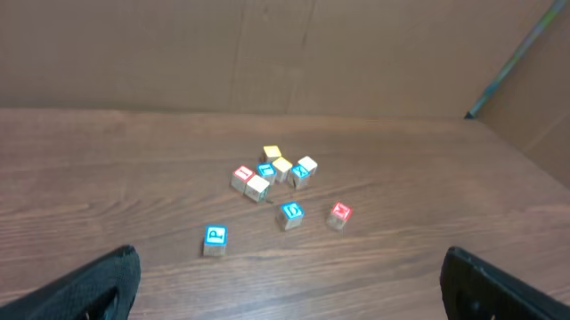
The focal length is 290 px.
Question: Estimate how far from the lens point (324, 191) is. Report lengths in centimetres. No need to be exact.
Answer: 57

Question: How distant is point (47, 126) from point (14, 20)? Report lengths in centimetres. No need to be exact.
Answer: 18

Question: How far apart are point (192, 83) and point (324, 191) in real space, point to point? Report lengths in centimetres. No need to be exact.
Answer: 36

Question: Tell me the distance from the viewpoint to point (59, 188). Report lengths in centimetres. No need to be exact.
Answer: 44

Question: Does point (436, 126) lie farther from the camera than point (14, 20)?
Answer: yes

